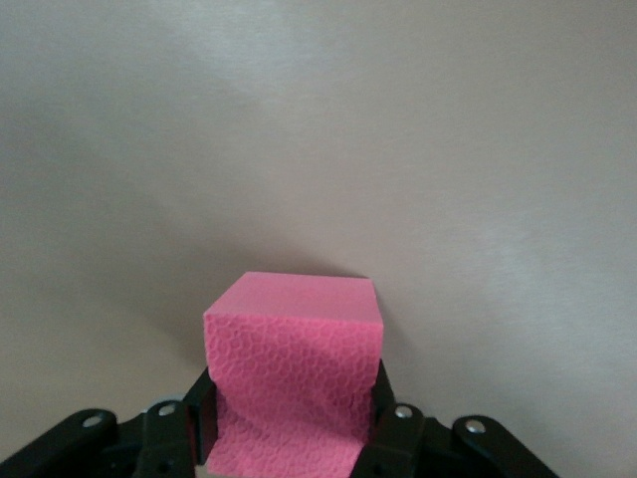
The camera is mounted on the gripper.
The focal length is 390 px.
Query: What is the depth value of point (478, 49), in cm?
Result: That's 16.8 cm.
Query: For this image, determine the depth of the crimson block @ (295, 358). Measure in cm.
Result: The depth is 12.3 cm.
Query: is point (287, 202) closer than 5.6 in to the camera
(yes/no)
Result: no
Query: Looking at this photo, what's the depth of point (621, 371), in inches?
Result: It's 7.2 in away.
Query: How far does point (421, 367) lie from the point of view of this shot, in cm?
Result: Close to 18.6 cm.
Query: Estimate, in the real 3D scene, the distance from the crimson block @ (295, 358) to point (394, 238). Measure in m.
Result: Straight line: 0.081 m.
